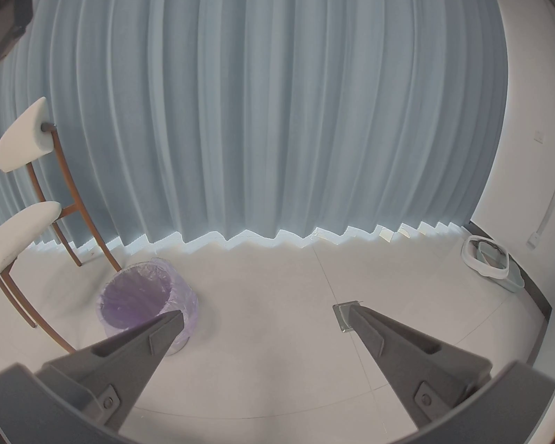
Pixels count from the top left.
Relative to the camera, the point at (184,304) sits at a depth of 0.393 m.
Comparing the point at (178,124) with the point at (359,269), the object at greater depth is the point at (359,269).
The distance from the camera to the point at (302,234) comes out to 0.944 m.
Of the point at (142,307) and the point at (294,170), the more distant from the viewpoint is the point at (294,170).
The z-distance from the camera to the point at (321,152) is 0.728 m.
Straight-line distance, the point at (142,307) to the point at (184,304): 0.176 m.
